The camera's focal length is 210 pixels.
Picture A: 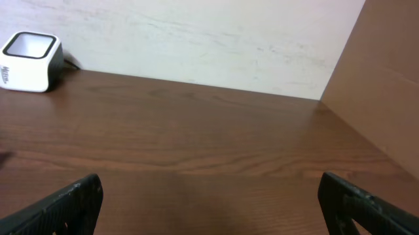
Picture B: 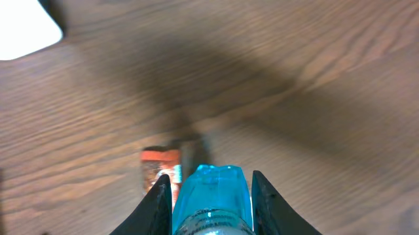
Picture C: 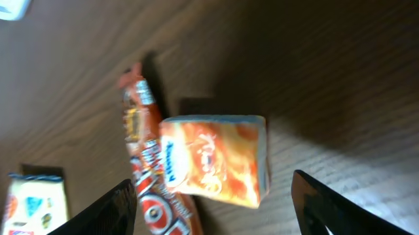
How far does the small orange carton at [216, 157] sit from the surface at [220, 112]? 1.6 inches
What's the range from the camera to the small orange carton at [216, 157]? 5.2 inches
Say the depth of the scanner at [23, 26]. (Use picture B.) 9.6 inches
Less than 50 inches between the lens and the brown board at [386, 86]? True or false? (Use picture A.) true
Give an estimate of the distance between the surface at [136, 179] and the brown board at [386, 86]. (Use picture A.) 23.8 inches
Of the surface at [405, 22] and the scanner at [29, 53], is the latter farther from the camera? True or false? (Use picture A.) false
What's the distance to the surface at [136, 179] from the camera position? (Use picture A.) 11.7 inches
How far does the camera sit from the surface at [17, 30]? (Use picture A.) 19.2 inches
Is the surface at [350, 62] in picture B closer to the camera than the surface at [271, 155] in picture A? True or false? true
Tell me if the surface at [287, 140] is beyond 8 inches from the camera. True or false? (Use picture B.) true
